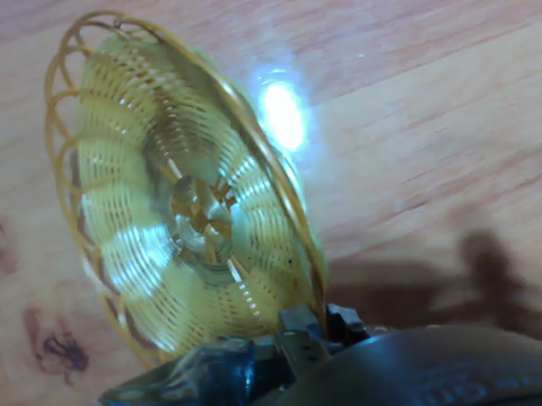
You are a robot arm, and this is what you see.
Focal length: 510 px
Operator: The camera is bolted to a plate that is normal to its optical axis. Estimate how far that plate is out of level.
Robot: 7 degrees
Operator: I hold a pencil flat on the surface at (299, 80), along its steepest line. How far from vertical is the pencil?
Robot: 90 degrees
